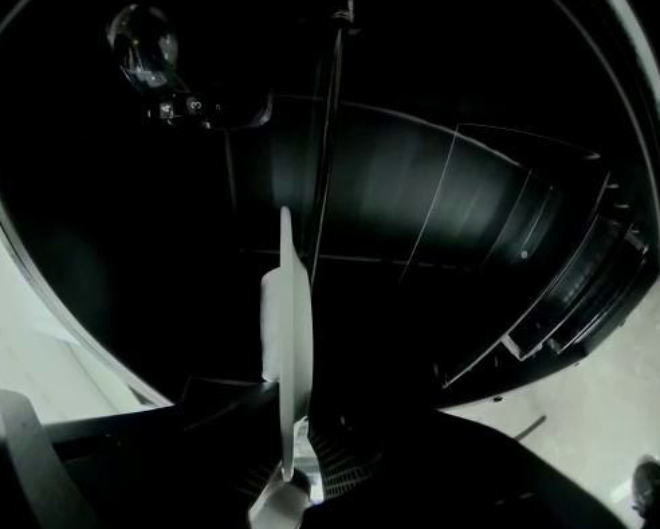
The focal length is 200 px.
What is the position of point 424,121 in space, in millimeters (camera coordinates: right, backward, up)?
(149, -272, 218)

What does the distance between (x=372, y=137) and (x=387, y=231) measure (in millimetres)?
160

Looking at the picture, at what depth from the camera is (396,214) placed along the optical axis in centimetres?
35.1

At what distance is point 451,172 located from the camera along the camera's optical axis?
31.7 centimetres

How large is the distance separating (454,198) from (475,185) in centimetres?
5.2

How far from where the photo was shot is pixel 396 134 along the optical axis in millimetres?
280

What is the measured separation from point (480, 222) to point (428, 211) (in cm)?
13.7

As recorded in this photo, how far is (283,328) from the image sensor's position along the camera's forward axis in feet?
0.268

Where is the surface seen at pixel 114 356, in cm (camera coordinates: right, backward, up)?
(-15.4, -8.8, -6.4)

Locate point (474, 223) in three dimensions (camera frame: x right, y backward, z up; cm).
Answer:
(29.5, -37.9, 8.7)

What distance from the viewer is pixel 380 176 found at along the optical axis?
1.021 feet

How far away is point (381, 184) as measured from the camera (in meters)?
0.318

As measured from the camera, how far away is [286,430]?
0.240 ft

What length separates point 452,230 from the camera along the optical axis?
1.257 feet

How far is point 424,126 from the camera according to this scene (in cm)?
27.5
